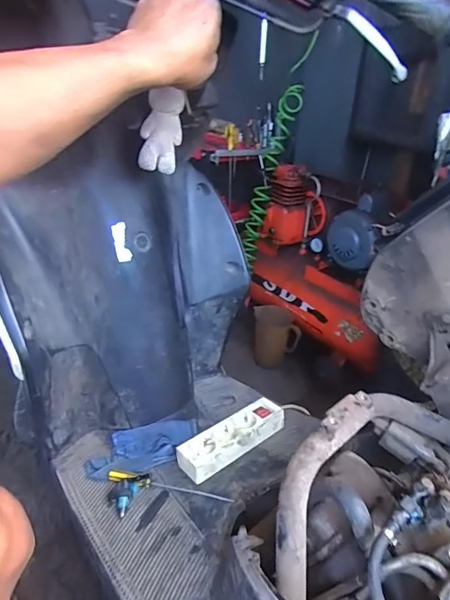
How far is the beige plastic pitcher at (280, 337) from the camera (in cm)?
128.1
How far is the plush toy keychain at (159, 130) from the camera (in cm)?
50.8
